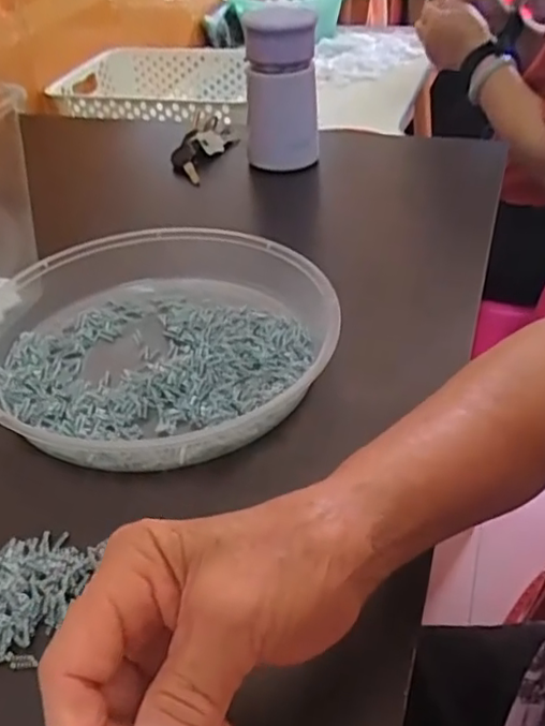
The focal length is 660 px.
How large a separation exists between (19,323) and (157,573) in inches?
13.53

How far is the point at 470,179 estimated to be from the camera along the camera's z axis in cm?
74.9

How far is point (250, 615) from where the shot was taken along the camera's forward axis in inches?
7.30

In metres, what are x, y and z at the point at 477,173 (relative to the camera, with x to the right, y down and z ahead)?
(0.221, -0.201, 0.744)

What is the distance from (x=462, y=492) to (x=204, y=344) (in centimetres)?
23.5

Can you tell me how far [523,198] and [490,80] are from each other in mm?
170

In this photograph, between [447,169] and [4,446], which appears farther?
[447,169]

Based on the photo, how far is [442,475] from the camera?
252 mm

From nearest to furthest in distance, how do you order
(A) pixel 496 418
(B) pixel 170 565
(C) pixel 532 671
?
(B) pixel 170 565
(A) pixel 496 418
(C) pixel 532 671

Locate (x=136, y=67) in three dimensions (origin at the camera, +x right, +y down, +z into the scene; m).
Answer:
(-0.218, -0.468, 1.120)

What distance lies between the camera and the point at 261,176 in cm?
72.3

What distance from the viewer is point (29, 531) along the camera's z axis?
1.146ft

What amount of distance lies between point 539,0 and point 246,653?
1.96 m

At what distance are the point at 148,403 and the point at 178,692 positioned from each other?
247 millimetres

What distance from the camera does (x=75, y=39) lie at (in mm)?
1497

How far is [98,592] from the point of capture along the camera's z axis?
19.6 cm

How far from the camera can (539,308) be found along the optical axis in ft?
3.24

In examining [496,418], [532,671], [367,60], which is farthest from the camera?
[367,60]

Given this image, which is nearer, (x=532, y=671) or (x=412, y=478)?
(x=412, y=478)

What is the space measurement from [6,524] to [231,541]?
20.4 centimetres

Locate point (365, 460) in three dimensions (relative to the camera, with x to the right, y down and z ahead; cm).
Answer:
(3.5, 3.8, 24.9)

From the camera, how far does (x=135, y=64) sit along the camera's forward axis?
1.12m

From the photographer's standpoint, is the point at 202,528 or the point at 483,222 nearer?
the point at 202,528
